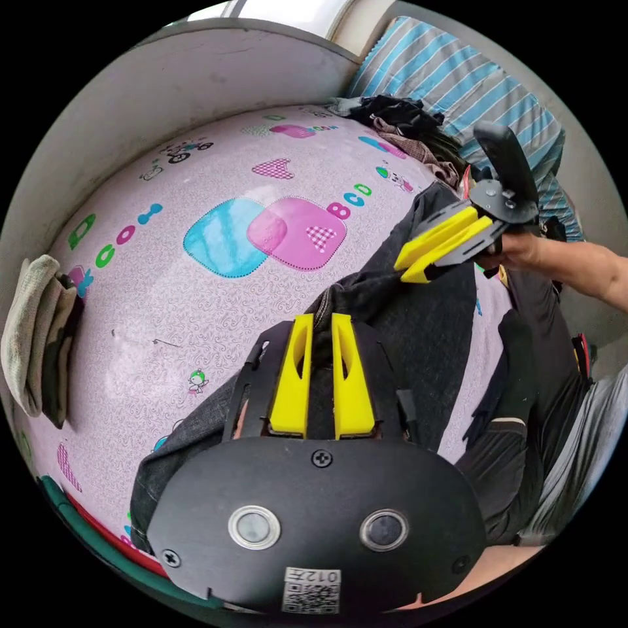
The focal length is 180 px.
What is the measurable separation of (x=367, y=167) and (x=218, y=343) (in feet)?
1.730

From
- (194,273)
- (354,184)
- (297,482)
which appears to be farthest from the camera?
(354,184)

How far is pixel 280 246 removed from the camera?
0.756 feet

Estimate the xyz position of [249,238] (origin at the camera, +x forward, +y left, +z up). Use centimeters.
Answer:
(22.3, 9.1, 10.8)

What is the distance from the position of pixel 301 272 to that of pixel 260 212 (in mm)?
120

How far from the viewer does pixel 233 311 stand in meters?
0.191

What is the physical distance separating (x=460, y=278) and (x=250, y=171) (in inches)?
18.13

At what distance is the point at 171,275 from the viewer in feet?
0.597

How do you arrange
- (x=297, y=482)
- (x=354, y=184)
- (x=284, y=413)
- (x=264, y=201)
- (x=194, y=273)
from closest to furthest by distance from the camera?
(x=297, y=482) < (x=284, y=413) < (x=194, y=273) < (x=264, y=201) < (x=354, y=184)

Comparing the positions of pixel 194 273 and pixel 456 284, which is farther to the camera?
pixel 456 284

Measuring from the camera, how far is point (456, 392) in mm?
208

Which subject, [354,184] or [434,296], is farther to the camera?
[354,184]

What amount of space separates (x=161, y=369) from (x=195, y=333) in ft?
0.190

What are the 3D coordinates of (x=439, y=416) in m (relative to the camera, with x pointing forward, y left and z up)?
(0.190, -0.161, -0.128)

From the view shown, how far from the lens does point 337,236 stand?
0.851 ft

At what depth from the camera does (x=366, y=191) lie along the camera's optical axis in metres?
0.326

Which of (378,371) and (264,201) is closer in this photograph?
(378,371)

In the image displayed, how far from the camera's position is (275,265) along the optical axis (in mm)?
220

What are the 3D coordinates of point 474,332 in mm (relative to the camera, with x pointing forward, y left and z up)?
(282, -310, -27)

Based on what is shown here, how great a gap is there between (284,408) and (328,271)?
196 millimetres

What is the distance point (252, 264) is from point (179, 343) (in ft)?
0.412

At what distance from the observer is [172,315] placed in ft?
0.559

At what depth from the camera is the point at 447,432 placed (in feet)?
0.680
